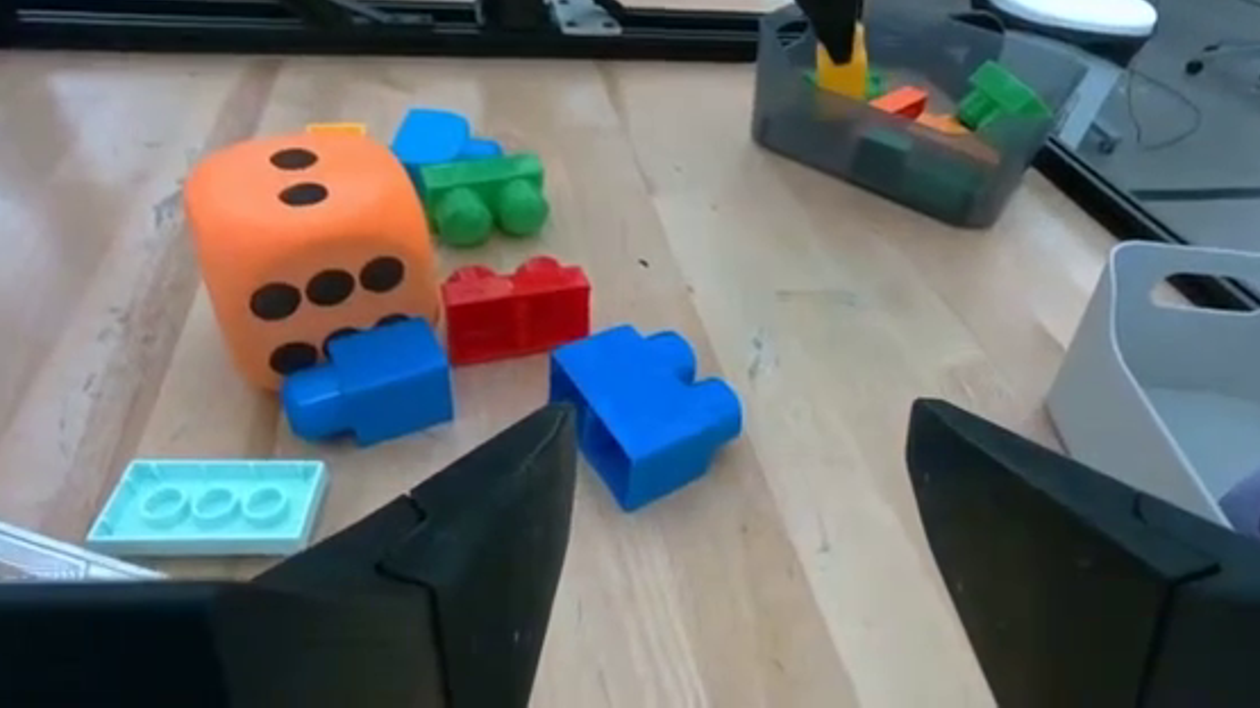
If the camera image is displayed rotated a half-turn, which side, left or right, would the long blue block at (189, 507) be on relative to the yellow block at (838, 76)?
right
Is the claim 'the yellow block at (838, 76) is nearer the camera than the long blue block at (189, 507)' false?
yes
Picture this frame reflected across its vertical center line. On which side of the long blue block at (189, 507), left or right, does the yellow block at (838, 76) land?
left
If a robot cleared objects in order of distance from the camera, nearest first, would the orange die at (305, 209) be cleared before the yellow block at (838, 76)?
yes
